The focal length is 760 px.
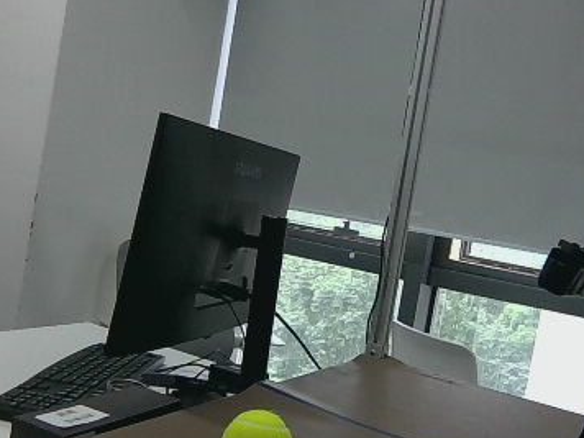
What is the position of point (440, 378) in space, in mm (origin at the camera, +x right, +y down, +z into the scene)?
(253, 271, 1289)

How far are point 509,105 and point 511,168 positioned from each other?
8.04 inches

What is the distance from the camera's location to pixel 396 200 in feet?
4.488

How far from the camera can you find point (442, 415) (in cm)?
106.2

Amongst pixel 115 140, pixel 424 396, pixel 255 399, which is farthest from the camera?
pixel 115 140

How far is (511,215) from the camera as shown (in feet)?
8.095

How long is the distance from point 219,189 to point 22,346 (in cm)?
57.4

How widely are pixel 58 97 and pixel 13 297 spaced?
60.6cm

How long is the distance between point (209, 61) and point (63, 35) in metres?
0.723

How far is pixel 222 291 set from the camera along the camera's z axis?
46.85 inches

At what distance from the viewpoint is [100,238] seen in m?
2.505

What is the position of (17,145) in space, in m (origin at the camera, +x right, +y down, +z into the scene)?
(-0.815, -0.219, 2.286)

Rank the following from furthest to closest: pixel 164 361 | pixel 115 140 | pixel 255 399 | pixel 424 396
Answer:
pixel 115 140 > pixel 164 361 > pixel 424 396 > pixel 255 399

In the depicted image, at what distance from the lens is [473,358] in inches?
79.18

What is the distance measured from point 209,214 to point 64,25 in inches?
53.85

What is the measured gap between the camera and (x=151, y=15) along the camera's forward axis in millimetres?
2550

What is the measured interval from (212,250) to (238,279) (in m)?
0.130

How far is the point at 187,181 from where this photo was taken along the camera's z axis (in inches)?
40.59

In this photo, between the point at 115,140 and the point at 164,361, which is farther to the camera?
the point at 115,140

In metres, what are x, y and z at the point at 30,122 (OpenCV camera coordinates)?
(-0.770, -0.285, 2.268)

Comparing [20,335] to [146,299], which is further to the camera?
[20,335]

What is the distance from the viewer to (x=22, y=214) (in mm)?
2271

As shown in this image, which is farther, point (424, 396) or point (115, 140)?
point (115, 140)
